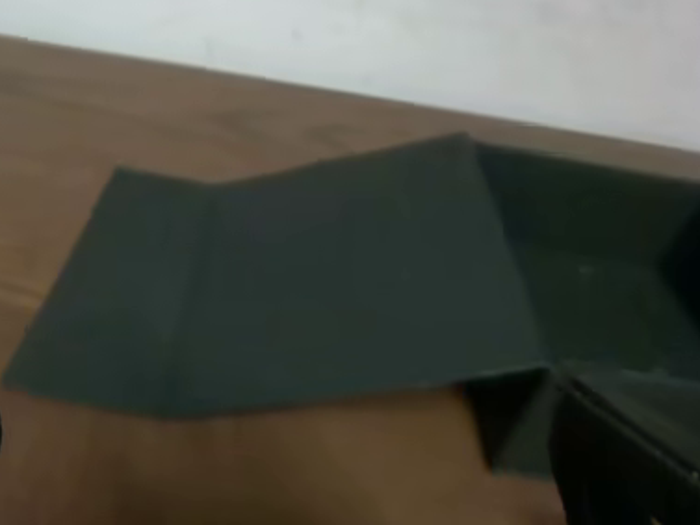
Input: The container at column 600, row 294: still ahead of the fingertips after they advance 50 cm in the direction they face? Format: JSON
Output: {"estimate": false}
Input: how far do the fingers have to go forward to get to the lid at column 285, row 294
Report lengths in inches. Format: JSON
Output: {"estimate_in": 8.7}
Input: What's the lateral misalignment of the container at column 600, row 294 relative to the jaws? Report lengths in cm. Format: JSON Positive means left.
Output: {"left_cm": -23.4}
